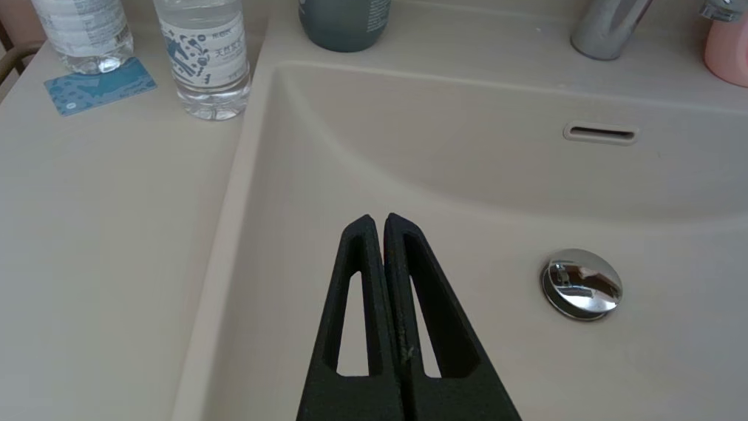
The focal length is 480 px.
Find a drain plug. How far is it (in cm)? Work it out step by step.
Pixel: (582, 283)
Edge pixels: (552, 256), (608, 313)
Span in pixels = √((608 − 552)² + (313 − 256)²) = 80 px
Physical span ≈ 6.7 cm
Distance = focal length × physical span ÷ span in pixels = 480 × 6.7 ÷ 80 = 40.2 cm
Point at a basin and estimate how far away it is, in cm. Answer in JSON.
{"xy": [454, 164], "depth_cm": 45.0}
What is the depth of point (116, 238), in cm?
35.3
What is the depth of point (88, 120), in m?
0.419
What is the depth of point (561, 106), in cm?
41.1
